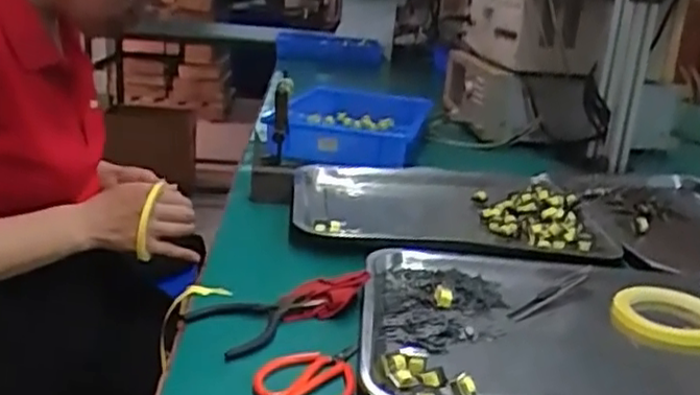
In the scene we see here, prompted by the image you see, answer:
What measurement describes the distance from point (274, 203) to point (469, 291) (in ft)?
1.020

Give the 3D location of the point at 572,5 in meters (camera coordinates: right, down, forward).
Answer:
(0.363, -0.313, 1.166)

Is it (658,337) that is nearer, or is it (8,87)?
(658,337)

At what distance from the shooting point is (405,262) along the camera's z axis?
2.435ft

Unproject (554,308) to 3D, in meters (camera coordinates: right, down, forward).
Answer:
(0.197, 0.107, 0.690)

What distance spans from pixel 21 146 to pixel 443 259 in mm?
464

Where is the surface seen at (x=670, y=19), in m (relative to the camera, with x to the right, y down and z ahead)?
(0.510, -0.283, 1.136)

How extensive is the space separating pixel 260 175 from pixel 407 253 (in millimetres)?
250

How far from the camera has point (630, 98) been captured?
1087 mm

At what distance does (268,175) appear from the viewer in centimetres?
90.3

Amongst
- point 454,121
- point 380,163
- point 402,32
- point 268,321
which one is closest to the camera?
point 268,321

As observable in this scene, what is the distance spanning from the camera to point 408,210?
984 millimetres

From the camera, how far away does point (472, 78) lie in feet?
4.229

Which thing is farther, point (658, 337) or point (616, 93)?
point (616, 93)

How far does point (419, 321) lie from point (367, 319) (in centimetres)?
5.0

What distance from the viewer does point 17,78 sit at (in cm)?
76.5

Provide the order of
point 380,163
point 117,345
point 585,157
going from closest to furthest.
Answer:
point 117,345
point 380,163
point 585,157

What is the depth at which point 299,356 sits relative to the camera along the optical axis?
566 millimetres

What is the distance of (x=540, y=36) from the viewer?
3.716 ft

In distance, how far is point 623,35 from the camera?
110.3cm

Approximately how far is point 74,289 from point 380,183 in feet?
1.387

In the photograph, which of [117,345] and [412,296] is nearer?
[412,296]

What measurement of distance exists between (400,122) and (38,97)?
658 millimetres
